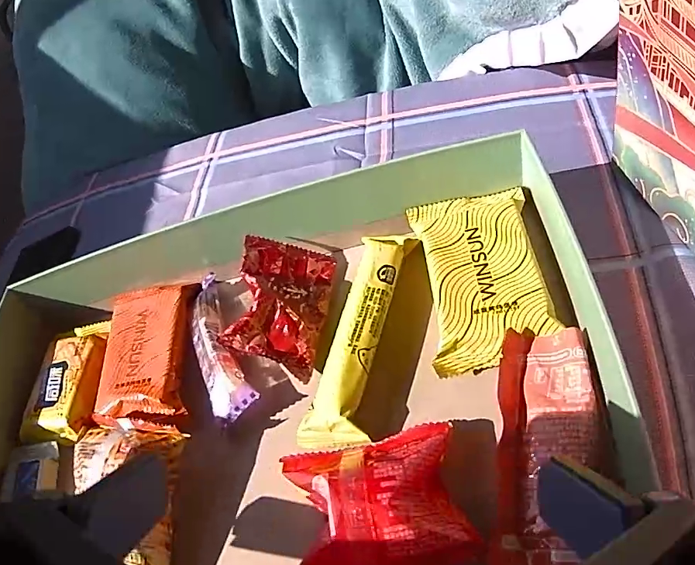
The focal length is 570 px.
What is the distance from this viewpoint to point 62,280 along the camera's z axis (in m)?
0.381

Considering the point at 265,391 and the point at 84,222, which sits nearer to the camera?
the point at 265,391

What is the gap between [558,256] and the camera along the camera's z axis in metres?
0.297

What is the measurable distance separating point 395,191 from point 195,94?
324 millimetres

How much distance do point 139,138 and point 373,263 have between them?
34.7 cm

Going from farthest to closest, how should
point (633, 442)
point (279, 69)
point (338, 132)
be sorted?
point (279, 69), point (338, 132), point (633, 442)

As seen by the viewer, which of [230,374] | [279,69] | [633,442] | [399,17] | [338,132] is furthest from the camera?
[279,69]

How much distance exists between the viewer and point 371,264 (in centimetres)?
32.2

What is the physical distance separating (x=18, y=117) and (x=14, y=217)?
25.5cm

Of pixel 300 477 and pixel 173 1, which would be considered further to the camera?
pixel 173 1

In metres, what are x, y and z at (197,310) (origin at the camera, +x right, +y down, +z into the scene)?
(-0.094, 0.017, 0.352)

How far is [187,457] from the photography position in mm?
306

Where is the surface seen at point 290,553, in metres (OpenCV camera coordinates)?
(-0.027, 0.129, 0.254)

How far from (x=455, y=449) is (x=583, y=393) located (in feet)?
0.218

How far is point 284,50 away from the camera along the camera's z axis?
578 mm

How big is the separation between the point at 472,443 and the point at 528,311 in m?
0.069

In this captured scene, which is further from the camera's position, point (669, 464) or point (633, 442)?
point (669, 464)

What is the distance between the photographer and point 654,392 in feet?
0.817

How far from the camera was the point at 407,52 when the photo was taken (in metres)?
0.518

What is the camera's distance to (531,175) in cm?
31.7

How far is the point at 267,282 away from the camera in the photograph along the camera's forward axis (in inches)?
13.27

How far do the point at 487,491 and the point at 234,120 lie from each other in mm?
482

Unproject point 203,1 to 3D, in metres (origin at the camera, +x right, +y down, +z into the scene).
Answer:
(-0.156, -0.309, 0.565)
